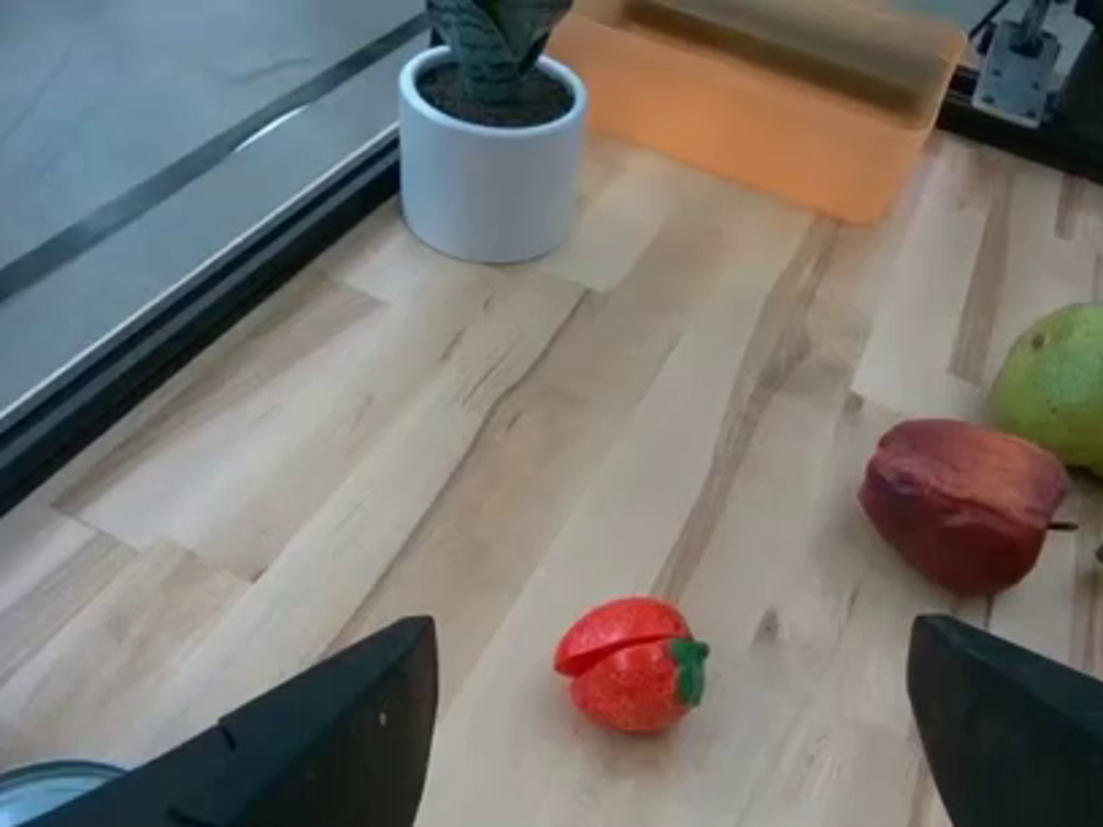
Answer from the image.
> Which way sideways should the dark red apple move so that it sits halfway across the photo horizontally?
left
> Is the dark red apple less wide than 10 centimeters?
yes
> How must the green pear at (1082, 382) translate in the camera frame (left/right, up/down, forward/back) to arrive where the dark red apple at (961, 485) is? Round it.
left 8 centimeters / down 5 centimeters / back 5 centimeters
